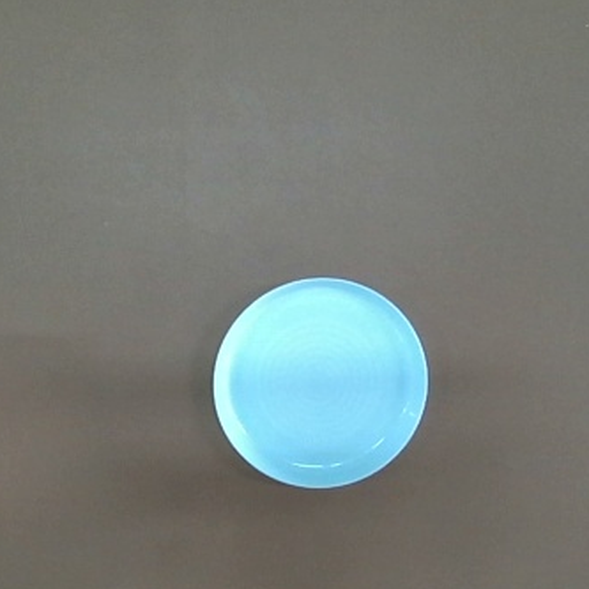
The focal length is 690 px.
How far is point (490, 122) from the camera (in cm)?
56.7
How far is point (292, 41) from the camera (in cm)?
55.2
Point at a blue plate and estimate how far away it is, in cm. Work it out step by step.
Location: (322, 363)
Edges: (214, 382), (427, 382)
Apparent span = 427 - 214 = 213 px
Real span ~ 18.3 cm
Distance = focal length * real span / apparent span = 690 * 18.3 / 213 = 59.3 cm
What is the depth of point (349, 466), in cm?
61.1
